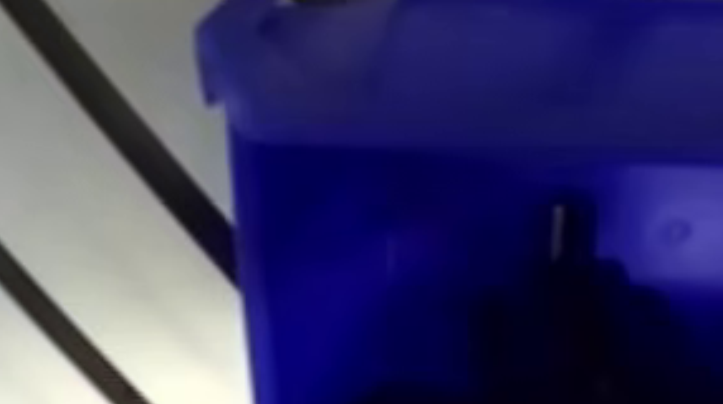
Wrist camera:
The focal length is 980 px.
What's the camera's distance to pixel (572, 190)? 19.1 centimeters
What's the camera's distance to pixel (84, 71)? 19.7 centimeters
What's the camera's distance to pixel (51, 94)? 19.7 centimeters
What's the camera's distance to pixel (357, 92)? 12.2 centimeters
